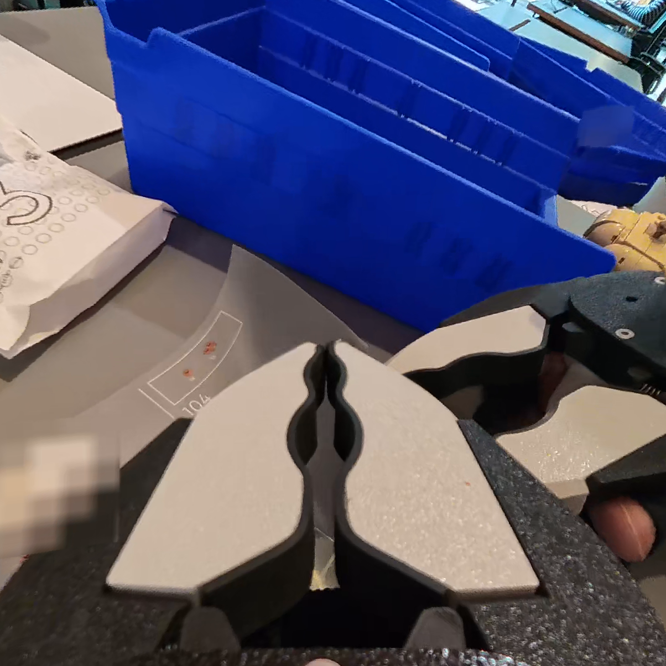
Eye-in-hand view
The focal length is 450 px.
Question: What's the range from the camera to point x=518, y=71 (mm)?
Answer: 764

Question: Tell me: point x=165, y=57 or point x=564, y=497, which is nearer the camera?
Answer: point x=564, y=497

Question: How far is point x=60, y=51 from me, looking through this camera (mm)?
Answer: 401

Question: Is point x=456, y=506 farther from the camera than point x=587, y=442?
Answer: Nope

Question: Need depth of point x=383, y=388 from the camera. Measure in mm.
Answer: 104

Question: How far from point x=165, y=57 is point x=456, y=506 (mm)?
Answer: 248

